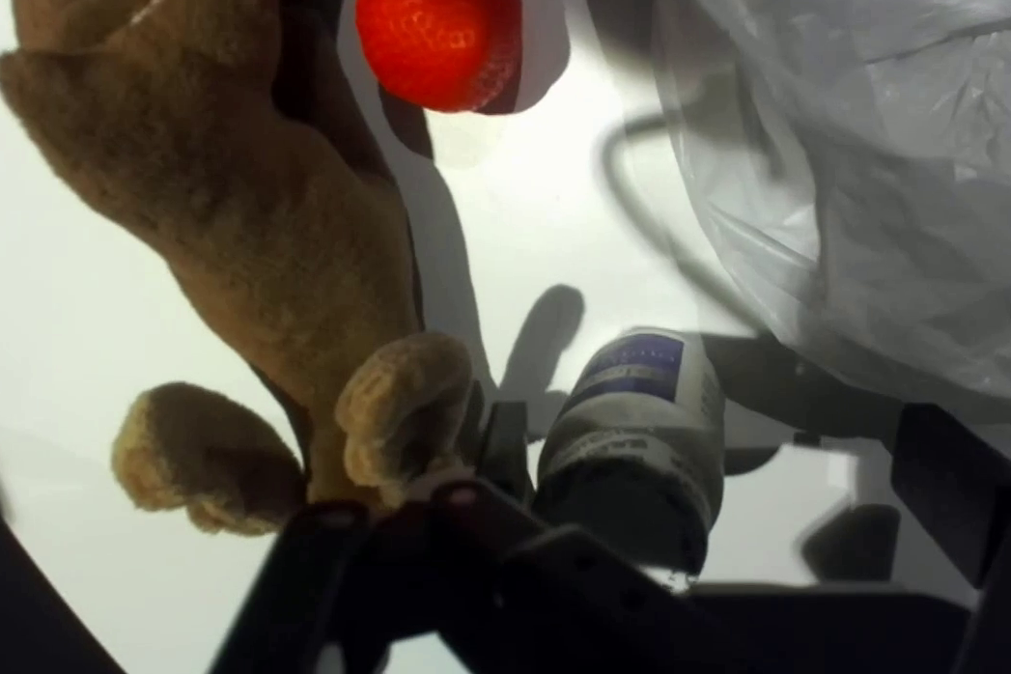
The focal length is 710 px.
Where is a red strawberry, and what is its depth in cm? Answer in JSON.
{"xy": [437, 23], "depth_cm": 16.7}
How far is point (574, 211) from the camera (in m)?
0.218
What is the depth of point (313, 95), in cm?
19.3
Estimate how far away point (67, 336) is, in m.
0.273
